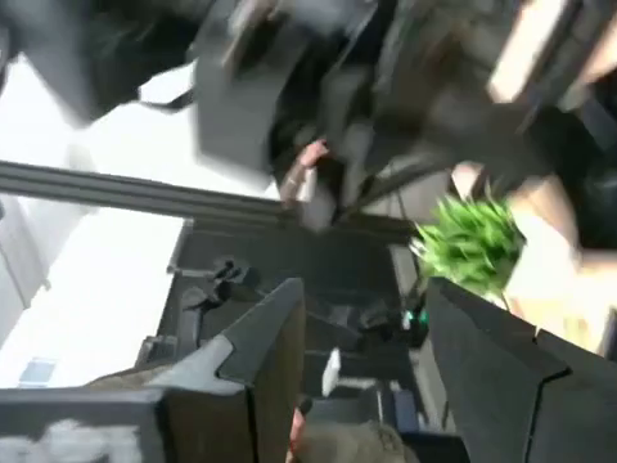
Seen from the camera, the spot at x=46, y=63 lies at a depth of 0.17 m.
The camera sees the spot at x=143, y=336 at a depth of 3.00 m.
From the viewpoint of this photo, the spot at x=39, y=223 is 3.56 m away.
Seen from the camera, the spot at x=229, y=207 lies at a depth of 0.57 m.
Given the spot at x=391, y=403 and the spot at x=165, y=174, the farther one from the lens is the spot at x=165, y=174.
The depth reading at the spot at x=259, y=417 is 0.06 m.
